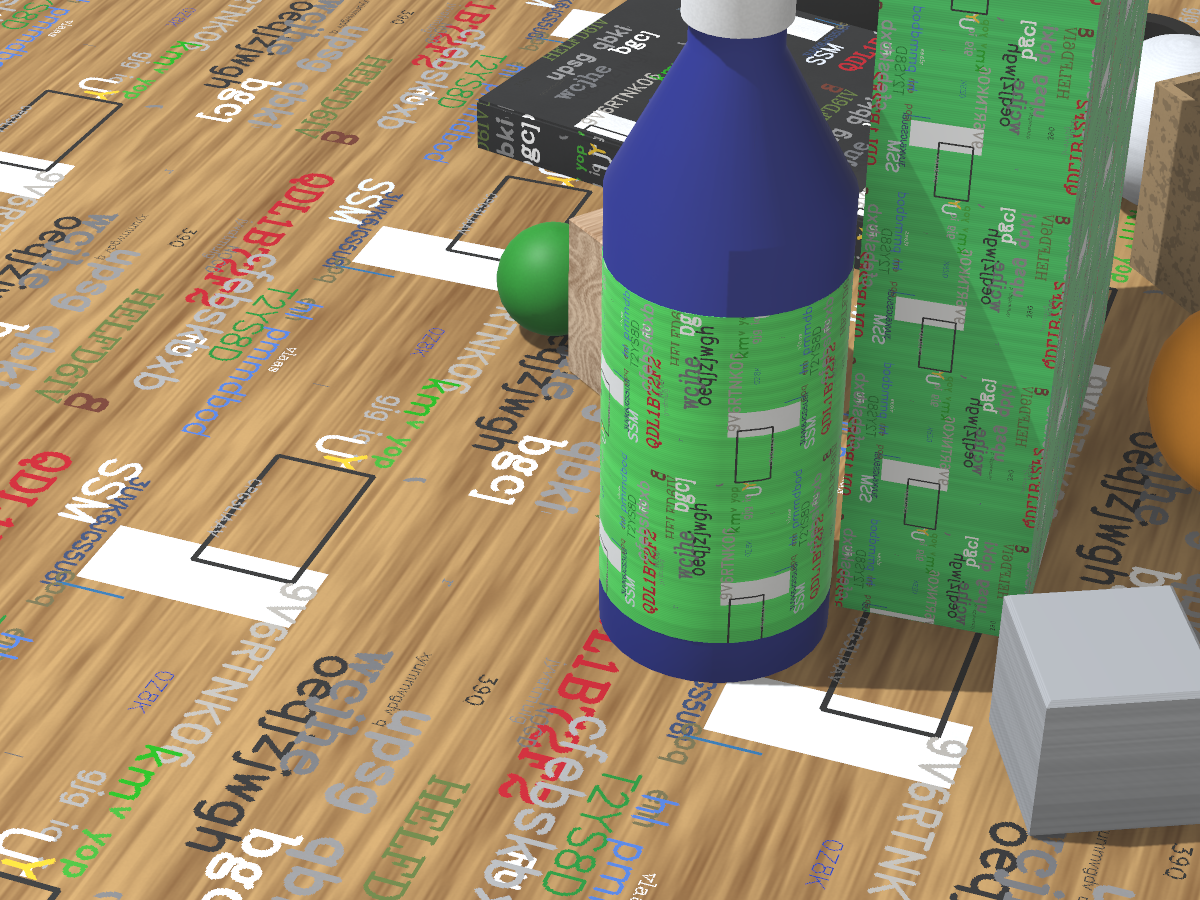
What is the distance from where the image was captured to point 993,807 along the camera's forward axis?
0.726 metres

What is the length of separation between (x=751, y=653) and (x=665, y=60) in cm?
36.5

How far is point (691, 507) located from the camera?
0.735 meters

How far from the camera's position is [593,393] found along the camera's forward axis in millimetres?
896

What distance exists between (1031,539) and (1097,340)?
165 millimetres

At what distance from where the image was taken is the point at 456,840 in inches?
28.11

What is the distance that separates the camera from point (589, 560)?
0.818m

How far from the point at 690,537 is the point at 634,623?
1.65 inches

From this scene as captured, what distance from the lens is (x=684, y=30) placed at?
3.547 ft

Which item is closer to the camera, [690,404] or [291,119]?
[690,404]

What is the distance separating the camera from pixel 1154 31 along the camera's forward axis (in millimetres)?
1097

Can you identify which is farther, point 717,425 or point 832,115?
point 832,115

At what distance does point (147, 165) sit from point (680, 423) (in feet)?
1.244

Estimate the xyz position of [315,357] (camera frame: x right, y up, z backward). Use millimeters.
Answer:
(-99, 32, -913)

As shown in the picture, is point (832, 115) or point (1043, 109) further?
point (832, 115)

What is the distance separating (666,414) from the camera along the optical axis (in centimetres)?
72.1

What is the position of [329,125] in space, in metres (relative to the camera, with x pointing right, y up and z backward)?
(-0.109, 0.130, -1.055)

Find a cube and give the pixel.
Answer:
(1099, 709)
